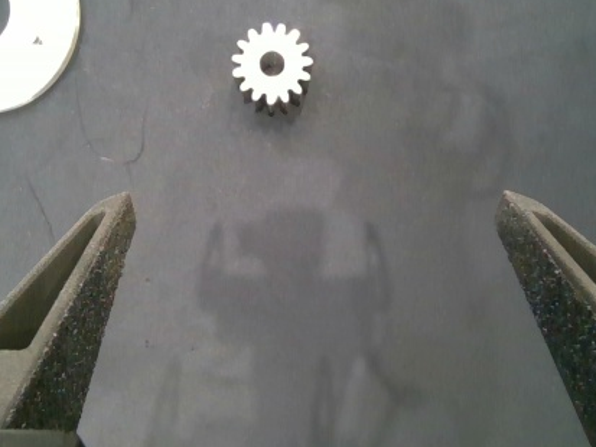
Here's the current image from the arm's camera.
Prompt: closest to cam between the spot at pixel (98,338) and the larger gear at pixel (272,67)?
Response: Between the spot at pixel (98,338) and the larger gear at pixel (272,67), the one closer to the camera is the spot at pixel (98,338).

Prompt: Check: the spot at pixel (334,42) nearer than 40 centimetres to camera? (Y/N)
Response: Y.

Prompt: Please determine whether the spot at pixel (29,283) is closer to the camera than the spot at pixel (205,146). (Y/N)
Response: Y.

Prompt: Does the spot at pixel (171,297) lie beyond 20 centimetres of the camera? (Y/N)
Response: Y.

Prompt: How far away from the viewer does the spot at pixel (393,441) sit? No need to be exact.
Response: The spot at pixel (393,441) appears at a camera distance of 33 centimetres.

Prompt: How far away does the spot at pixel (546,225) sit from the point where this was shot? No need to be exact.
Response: The distance from the camera to the spot at pixel (546,225) comes out to 11 centimetres.

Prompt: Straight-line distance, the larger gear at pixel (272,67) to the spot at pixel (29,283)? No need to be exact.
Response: Going straight from the larger gear at pixel (272,67) to the spot at pixel (29,283) covers 25 centimetres.

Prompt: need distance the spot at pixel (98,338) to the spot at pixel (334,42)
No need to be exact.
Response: The direct distance between the spot at pixel (98,338) and the spot at pixel (334,42) works out to 27 centimetres.

